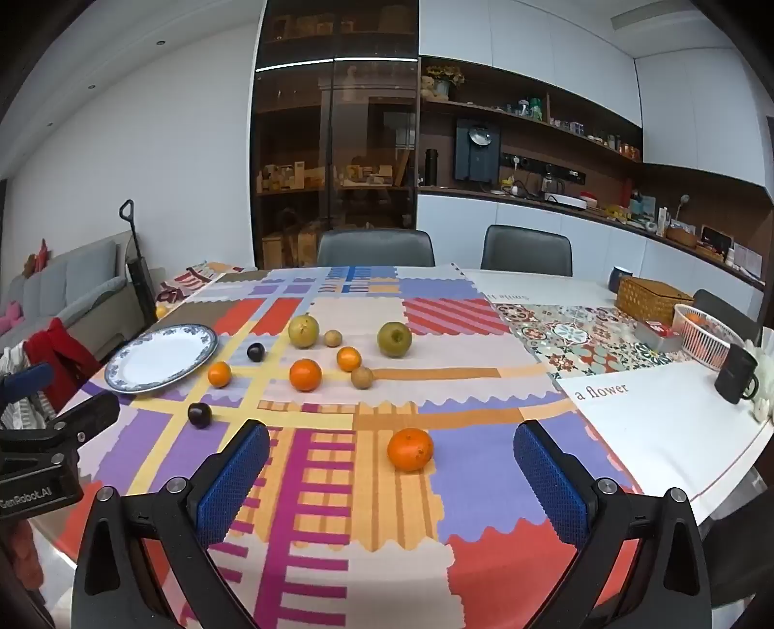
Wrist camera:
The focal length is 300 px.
Input: Horizontally speaking, is the dark plum between the orange at (410,449) and the left edge of the image?
A: no B: yes
Output: B
Input: If the wrist turned the camera away from the dark plum, would it be turning right or left?
A: right B: left
Output: A
